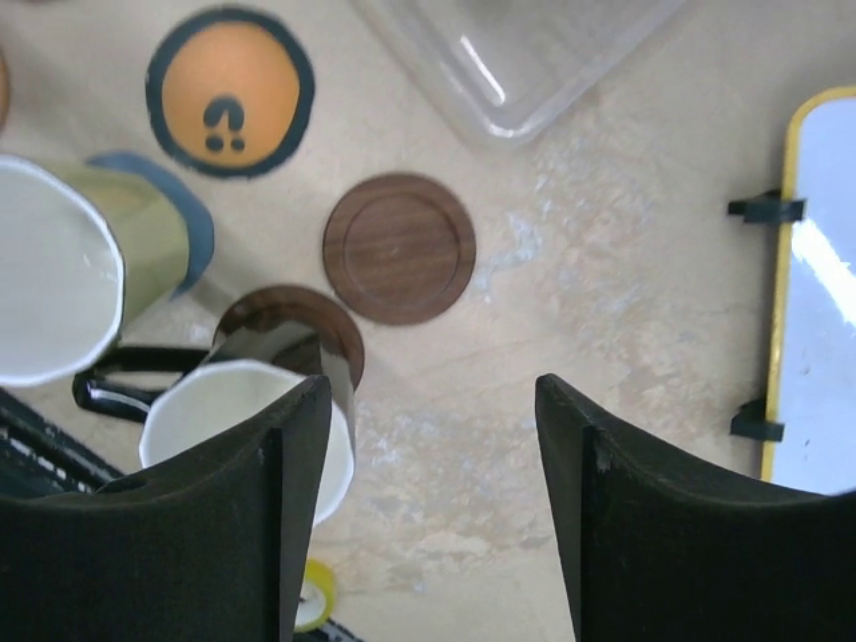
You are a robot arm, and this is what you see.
Estimate the dark brown coaster seen at (399, 237)'s real width, not how big it looks in the image. I need it in m. Tell me briefly.
Somewhere near 0.090 m.

Say how far the blue-grey coaster seen at (191, 207) is from the dark brown coaster seen at (399, 237). I need it in m. Tell me briefly.
0.117 m

